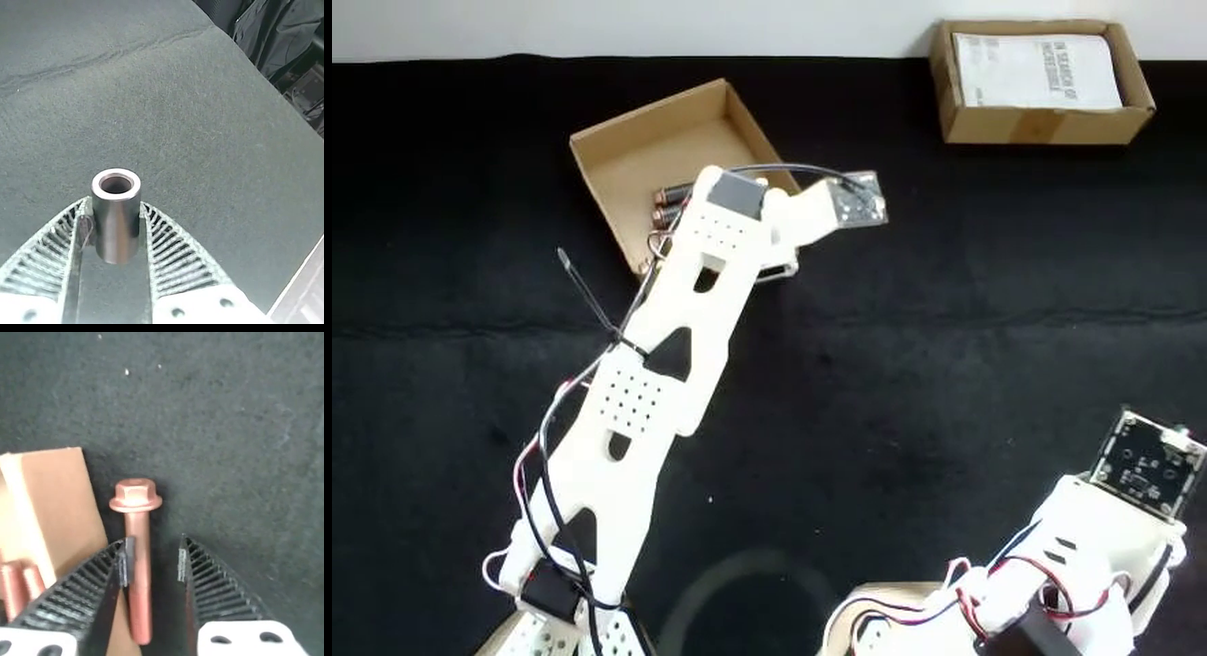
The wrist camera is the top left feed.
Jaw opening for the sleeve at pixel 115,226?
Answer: 18 millimeters
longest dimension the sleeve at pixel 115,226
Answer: 41 millimeters
